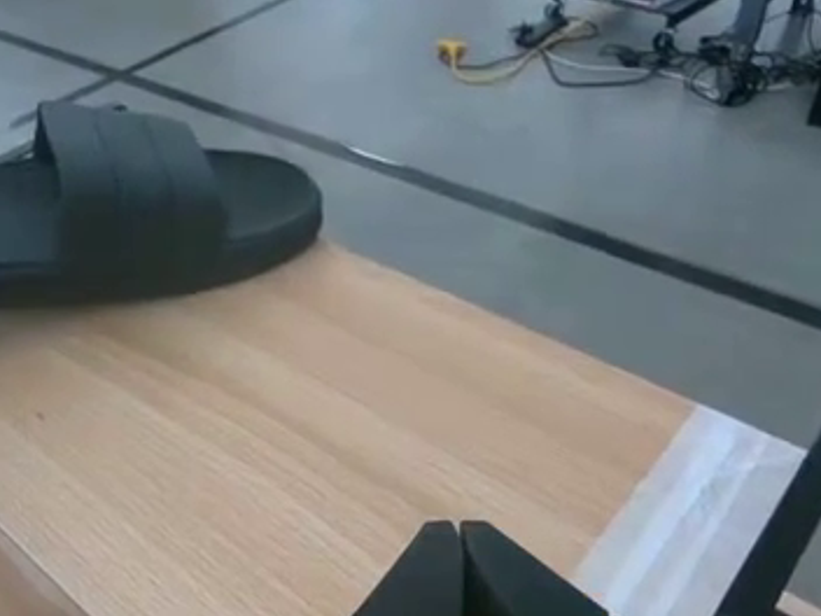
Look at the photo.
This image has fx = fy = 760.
In the camera view, which way is the black slide from the white strip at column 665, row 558: left or right? -> Left.
vertically in the picture, does the white strip go down or up to reach the black slide? -> Up.
After a forward step of 7 cm, would the gripper's fingertips sit short of the white strip? Yes or no? -> Yes.
